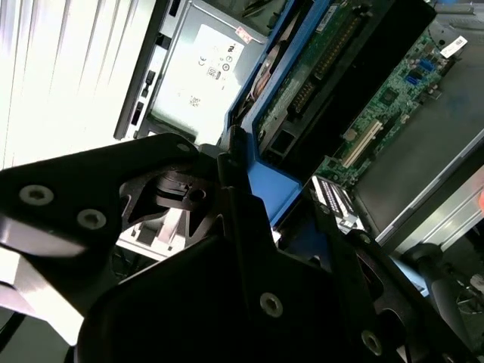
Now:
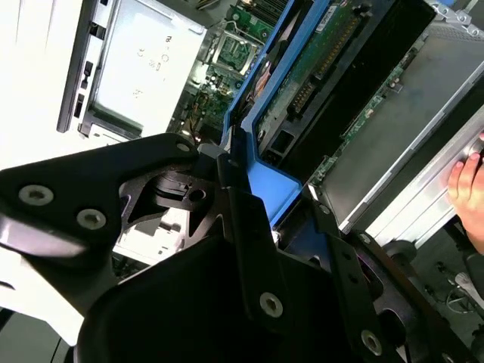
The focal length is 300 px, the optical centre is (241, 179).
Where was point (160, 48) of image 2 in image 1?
[222, 57]
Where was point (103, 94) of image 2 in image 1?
[161, 102]
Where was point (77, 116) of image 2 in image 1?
[134, 123]
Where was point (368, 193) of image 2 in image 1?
[415, 199]
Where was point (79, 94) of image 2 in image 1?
[139, 103]
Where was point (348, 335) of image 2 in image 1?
on the gripper
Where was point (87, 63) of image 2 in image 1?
[149, 72]
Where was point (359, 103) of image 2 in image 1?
moved
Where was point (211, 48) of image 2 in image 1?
hidden
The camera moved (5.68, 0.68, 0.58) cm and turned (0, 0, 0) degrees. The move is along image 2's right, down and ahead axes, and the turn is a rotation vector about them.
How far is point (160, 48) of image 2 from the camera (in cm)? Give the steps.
In image 1: (222, 57)
Lens distortion: small
With the camera's turn undone = (222, 57) rotated by (0, 0, 0) degrees = (222, 57)
Disparity in x = 222 − 160 = 62 px
Pixels from centre = 222 − 241 = -19 px
Depth = (focal length × move right − pixels from centre × move ahead) ÷ disparity = (300 × 5.68 − (-19) × 0.58) ÷ 62 = (1704 − (-11.02)) ÷ 62 = 1715.02 ÷ 62 = 27.7 cm
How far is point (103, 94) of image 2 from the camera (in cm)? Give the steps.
In image 1: (161, 102)
Lens distortion: small
With the camera's turn undone = (161, 102) rotated by (0, 0, 0) degrees = (161, 102)
Disparity in x = 161 − 103 = 58 px
Pixels from centre = 161 − 241 = -80 px
Depth = (focal length × move right − pixels from centre × move ahead) ÷ disparity = (300 × 5.68 − (-80) × 0.58) ÷ 58 = (1704 − (-46.4)) ÷ 58 = 1750.4 ÷ 58 = 30.2 cm
